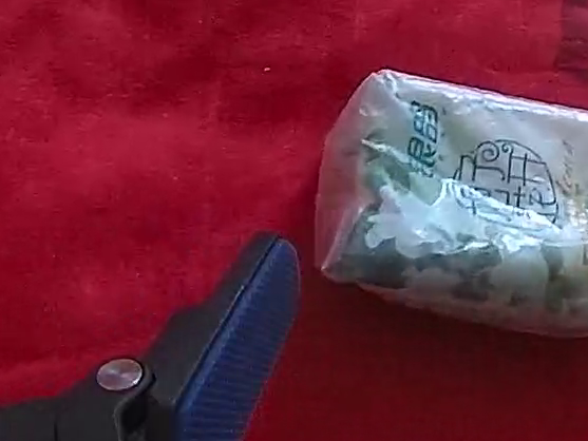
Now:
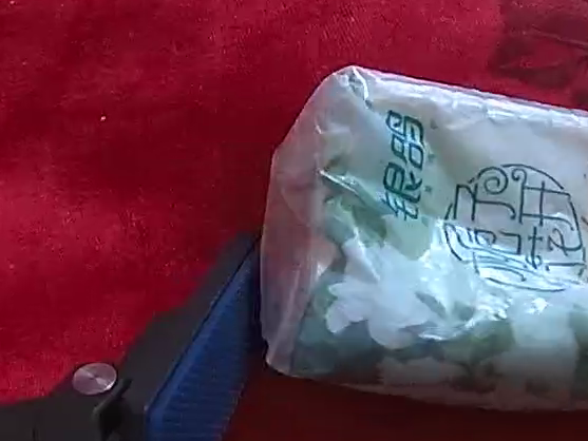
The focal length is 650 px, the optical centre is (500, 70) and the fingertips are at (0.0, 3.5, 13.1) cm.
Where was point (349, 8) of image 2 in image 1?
[458, 10]
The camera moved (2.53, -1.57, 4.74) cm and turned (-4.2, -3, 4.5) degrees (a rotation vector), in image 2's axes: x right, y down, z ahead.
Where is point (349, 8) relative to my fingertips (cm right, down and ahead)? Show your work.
Same point in image 1: (458, 10)
Lens distortion: small
Without the rotation = (458, 10) rotated by (4.2, 3, -4.5) degrees = (485, -36)
Shift in x = 485 − 349 = 136 px
Pixels from centre = 485 − 500 = -15 px
Depth = (focal length × move right − pixels from centre × move ahead) ÷ shift = (650 × 2.53 − (-15) × 4.74) ÷ 136 = (1644.5 − (-71.1)) ÷ 136 = 1715.6 ÷ 136 = 12.6 cm
Right of the camera = (x − centre x) × depth ÷ focal length = (349 − 500) × 12.6 ÷ 650 = -2.9 cm
Down from the camera = (y − centre y) × depth ÷ focal length = (8 − 70) × 12.6 ÷ 650 = -1.2 cm
Offset = (right, down, depth) − fingertips = (-2.9, -1.2, 12.6) − (0.0, 3.5, 13.1) = (-2.9, -4.7, -0.5) cm
If I closed now, would that point be between the fingertips? no
